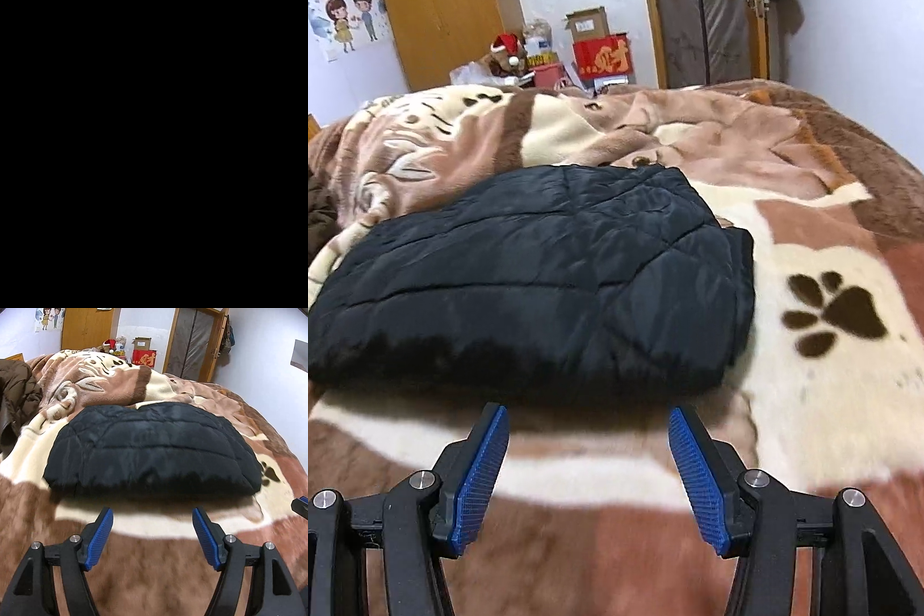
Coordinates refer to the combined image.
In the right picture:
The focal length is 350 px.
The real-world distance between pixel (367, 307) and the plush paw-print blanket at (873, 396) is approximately 18.9 inches.
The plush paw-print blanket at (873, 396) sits 9.3 inches from the camera.
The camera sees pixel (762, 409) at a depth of 10.5 inches.
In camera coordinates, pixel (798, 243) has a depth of 14.9 inches.
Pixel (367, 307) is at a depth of 11.2 inches.
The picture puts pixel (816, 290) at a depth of 13.0 inches.
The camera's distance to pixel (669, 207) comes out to 12.4 inches.
